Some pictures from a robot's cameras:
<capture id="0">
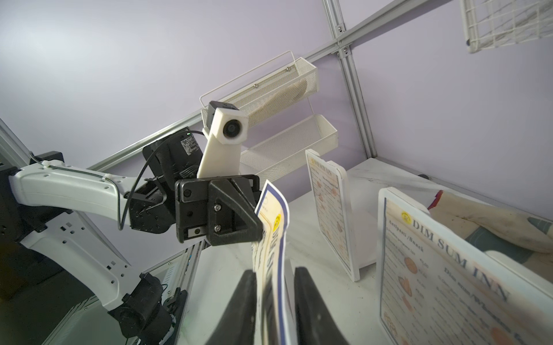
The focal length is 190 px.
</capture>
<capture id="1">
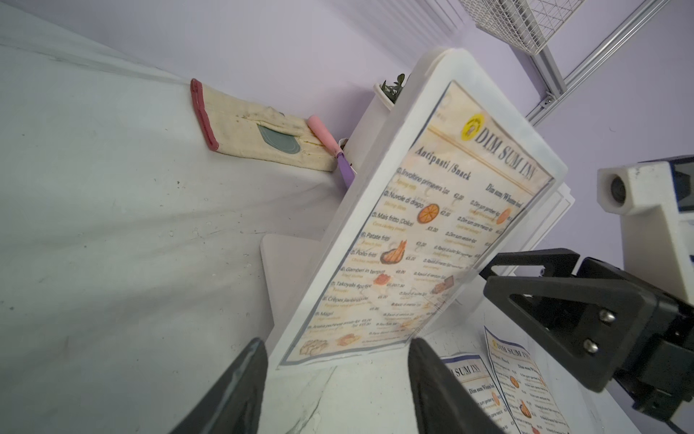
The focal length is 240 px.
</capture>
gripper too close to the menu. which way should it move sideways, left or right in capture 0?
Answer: left
